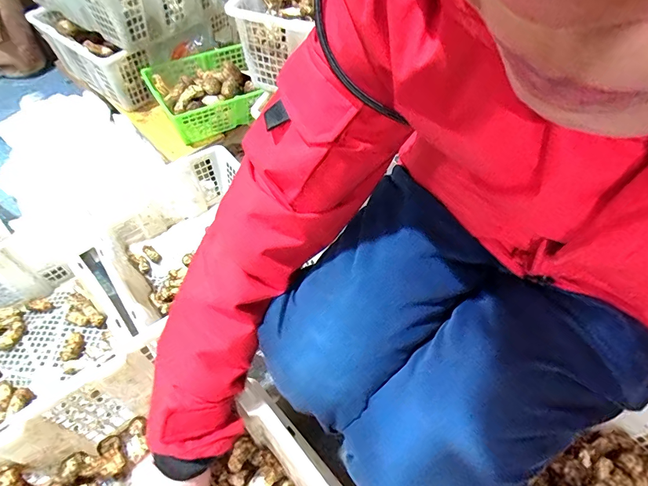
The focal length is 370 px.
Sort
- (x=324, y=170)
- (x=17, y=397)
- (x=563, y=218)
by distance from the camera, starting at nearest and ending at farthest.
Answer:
(x=563, y=218), (x=324, y=170), (x=17, y=397)

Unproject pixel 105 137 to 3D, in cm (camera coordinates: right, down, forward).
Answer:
(-65.5, -31.5, 110.3)

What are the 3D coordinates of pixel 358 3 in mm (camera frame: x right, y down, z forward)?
(20, -136, 209)

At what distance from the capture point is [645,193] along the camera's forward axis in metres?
0.14

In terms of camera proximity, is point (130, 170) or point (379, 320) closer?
point (379, 320)

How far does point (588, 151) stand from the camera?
175mm

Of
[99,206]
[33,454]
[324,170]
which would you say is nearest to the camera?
[324,170]

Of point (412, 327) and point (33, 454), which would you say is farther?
point (33, 454)

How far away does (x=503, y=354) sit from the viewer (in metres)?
0.30

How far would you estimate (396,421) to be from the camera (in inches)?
11.24

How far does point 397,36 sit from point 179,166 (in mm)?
749

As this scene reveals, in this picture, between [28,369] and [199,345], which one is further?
[28,369]

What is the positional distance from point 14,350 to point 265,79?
75.8 centimetres

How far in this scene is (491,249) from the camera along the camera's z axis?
393 millimetres

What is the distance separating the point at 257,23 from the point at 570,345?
2.274 ft

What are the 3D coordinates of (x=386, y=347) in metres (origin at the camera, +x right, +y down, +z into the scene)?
(0.055, 0.091, 0.323)

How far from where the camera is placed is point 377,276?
1.105 feet

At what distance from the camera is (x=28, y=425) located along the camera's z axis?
1.373 feet

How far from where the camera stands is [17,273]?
790mm

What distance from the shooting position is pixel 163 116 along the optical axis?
99.7 centimetres

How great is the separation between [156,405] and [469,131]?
393 mm

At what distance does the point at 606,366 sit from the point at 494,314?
0.307ft

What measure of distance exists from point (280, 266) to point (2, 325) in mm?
790
